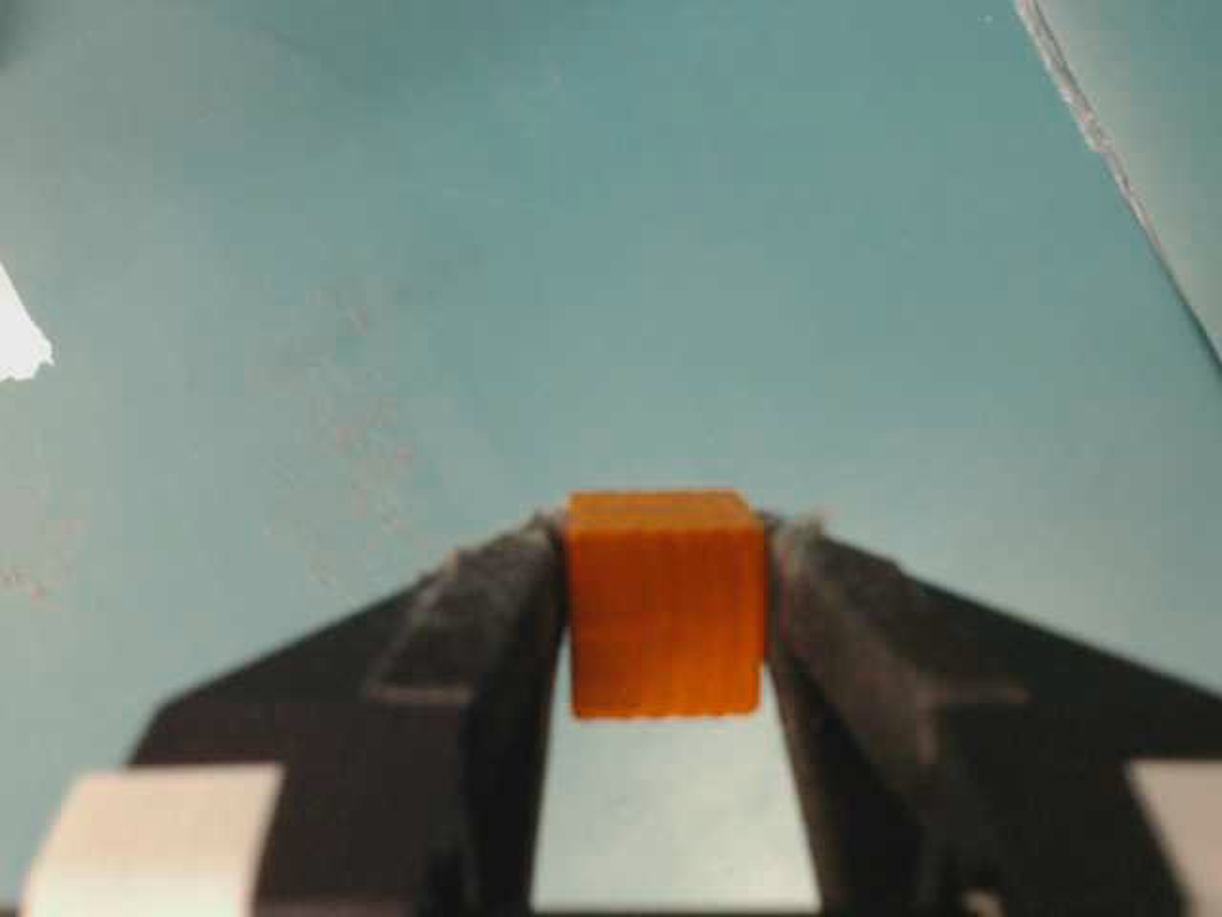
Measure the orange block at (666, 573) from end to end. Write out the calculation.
Real size ≈ 2.7 cm
Edge pixels: (665, 491), (669, 713)
Size in pixels = √((669 - 665)² + (713 - 491)²) = 222 px
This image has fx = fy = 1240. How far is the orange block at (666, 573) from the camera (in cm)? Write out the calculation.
Distance = focal length · real size / size in pixels = 1240 · 2.7 / 222 = 15.1 cm
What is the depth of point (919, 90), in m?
0.351
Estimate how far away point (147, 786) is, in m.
0.073
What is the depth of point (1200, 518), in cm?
37.9
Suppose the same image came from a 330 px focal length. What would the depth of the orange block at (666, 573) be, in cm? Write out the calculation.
Distance = focal length · real size / size in pixels = 330 · 2.7 / 222 = 4.0 cm
